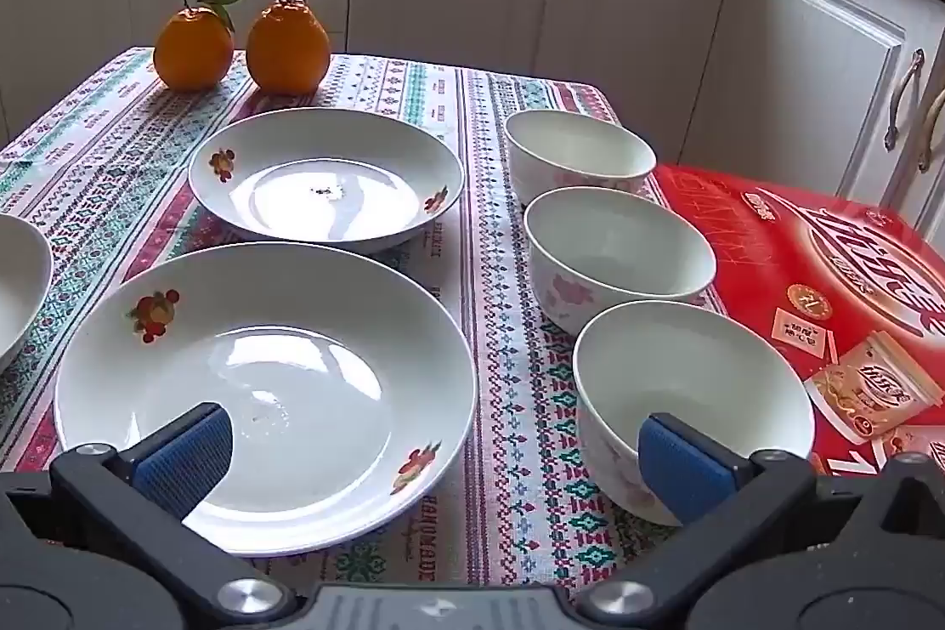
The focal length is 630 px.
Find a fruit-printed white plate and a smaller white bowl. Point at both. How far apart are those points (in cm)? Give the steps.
Fruit-printed white plate: at (353, 180), depth ≈ 43.8 cm
Smaller white bowl: at (645, 357), depth ≈ 28.2 cm
Gap across the image ≈ 18.7 cm
Depth gap = 43.8 - 28.2 = 15.6 cm
Distance = sqrt(gap across the image^2 + depth gap^2) = sqrt(18.7^2 + 15.6^2) = 24.4 cm
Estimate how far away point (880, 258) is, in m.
0.480
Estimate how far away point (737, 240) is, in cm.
47.1
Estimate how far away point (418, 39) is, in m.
1.184
